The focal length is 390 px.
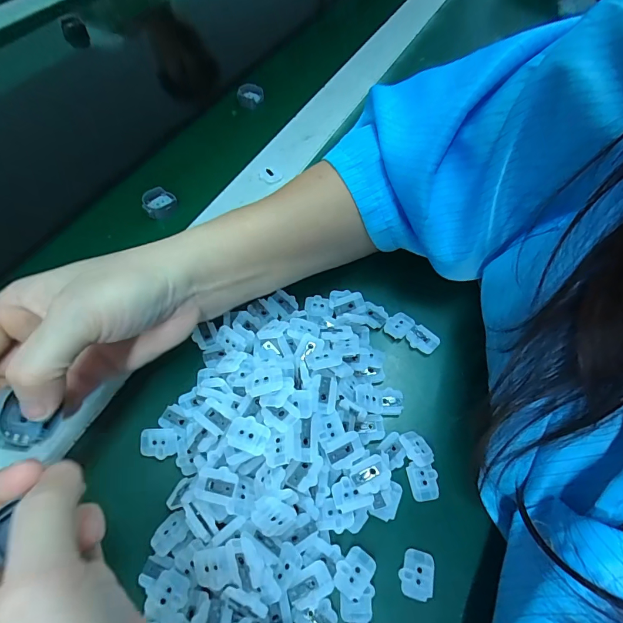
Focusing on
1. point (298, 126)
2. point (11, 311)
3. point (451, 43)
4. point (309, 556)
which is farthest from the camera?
point (451, 43)

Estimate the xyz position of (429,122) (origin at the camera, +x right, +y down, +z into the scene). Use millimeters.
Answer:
(72, -115, 238)

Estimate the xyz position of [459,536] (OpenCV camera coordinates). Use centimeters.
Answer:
(8.3, 12.6, 21.7)

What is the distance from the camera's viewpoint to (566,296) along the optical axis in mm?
167

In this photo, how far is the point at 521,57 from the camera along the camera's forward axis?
227 millimetres

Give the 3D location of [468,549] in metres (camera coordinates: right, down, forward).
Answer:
(0.087, 0.131, 0.215)

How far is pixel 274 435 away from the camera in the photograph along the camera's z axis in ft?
0.685

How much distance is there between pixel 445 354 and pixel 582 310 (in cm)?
12.1

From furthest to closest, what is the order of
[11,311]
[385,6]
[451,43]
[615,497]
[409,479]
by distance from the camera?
[385,6], [451,43], [409,479], [11,311], [615,497]

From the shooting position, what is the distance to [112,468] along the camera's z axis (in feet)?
0.810

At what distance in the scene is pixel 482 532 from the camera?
0.718 ft

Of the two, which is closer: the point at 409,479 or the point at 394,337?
the point at 409,479

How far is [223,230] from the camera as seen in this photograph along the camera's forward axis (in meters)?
0.221

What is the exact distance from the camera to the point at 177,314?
8.17 inches

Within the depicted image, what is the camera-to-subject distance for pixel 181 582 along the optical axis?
0.632 ft

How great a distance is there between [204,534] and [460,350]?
202mm

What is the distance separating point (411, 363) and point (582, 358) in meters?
0.119

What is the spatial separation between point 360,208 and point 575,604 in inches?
8.55

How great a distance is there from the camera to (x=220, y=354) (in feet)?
0.875

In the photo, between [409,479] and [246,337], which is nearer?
[409,479]

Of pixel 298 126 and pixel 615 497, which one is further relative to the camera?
pixel 298 126

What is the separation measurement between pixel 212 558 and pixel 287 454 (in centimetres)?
5.9

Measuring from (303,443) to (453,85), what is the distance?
233 mm
